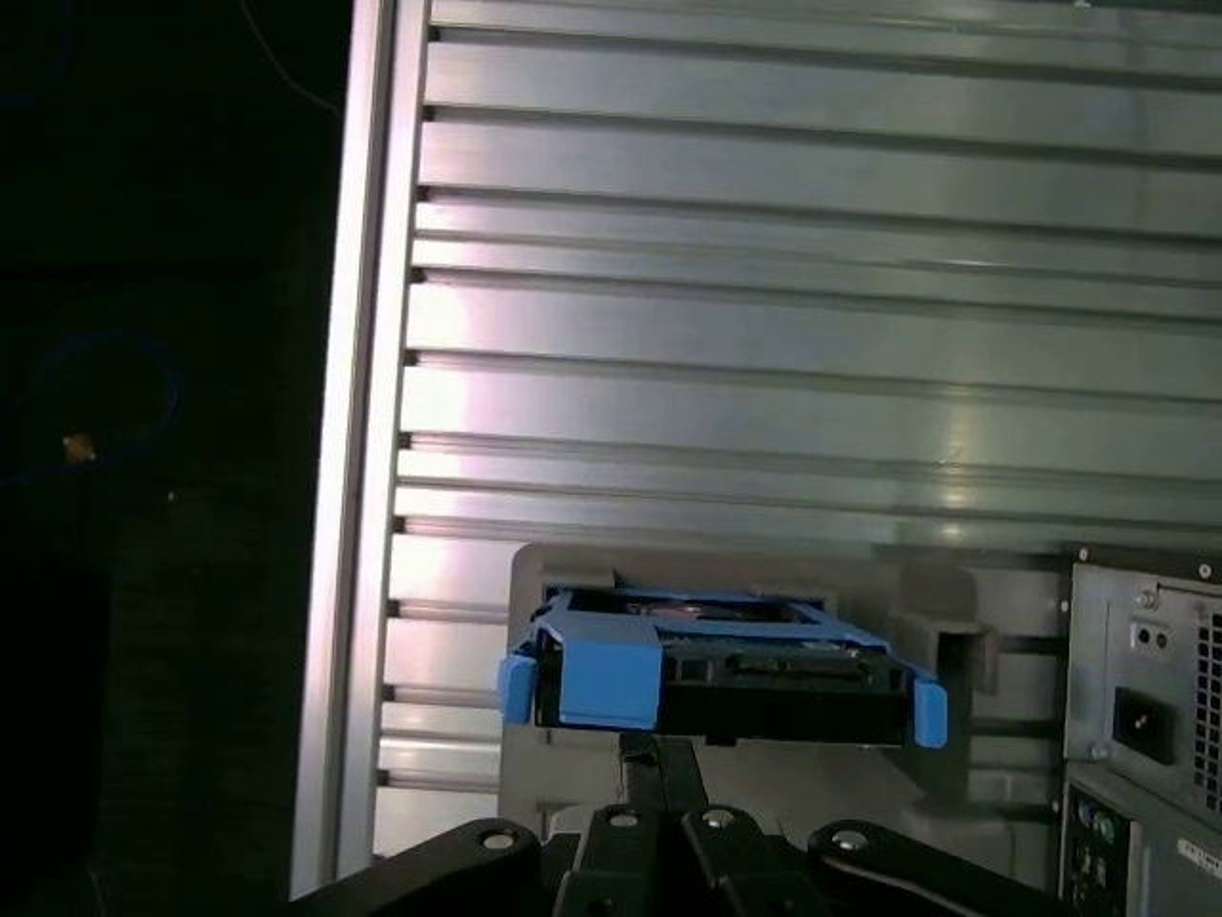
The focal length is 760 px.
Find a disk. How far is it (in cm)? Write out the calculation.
Pixel: (718, 679)
Edge pixels: (507, 657), (936, 680)
Size in the image = √((936 − 507)² + (680 − 657)²) = 430 px
Physical size ≈ 11.2 cm
Depth = focal length × physical size ÷ size in the image = 760 × 11.2 ÷ 430 = 19.8 cm
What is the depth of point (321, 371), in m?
1.172
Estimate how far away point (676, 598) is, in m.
0.324
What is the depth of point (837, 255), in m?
0.363
